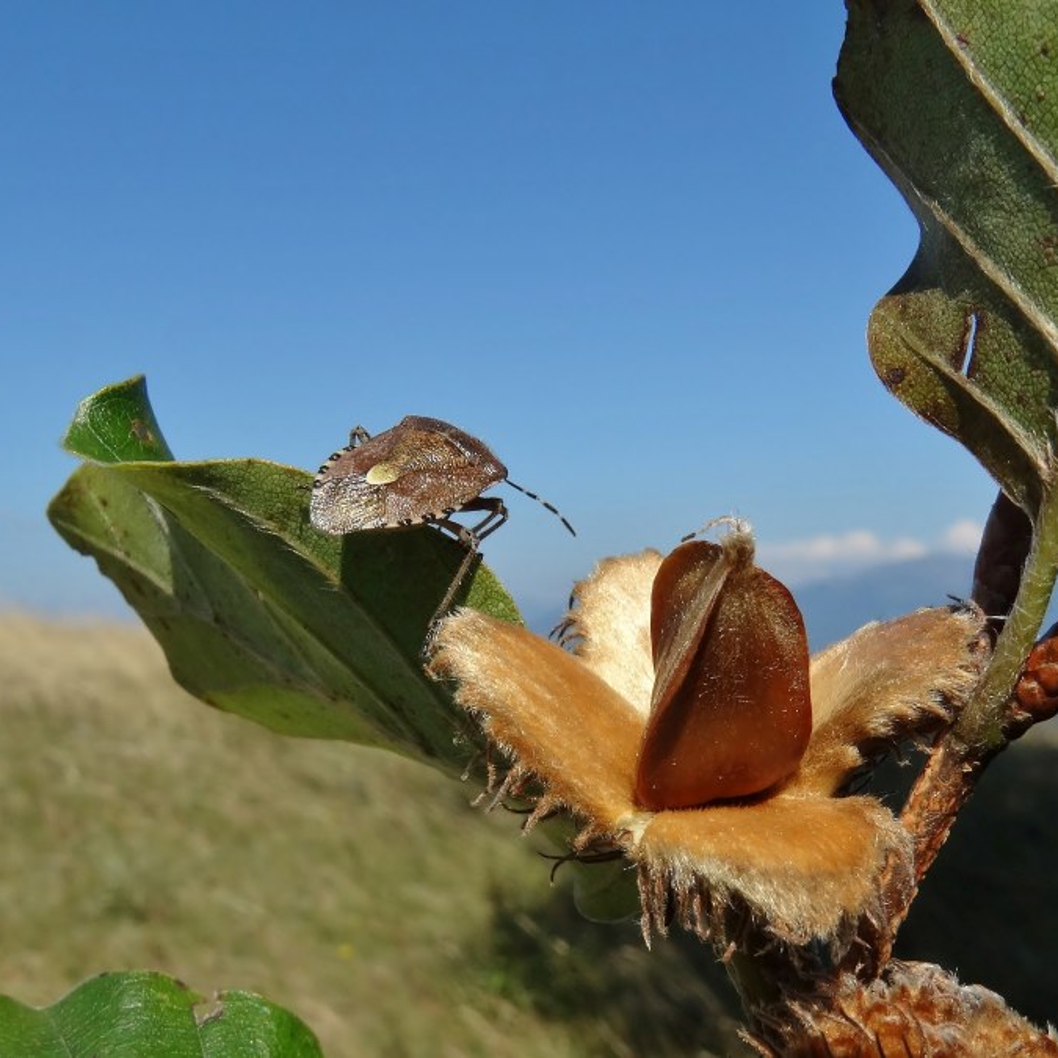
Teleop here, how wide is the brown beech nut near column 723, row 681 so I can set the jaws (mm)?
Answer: 8 millimeters.
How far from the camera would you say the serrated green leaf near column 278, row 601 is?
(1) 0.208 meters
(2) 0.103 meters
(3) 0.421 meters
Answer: 2
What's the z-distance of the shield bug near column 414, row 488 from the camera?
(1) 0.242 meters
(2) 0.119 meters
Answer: 2
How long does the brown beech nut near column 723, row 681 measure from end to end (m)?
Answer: 0.014 meters.
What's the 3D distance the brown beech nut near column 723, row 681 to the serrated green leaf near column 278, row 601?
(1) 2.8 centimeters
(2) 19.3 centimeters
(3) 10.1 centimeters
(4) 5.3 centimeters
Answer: 1
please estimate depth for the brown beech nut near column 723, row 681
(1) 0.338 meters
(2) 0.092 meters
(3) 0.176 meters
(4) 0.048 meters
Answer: 2
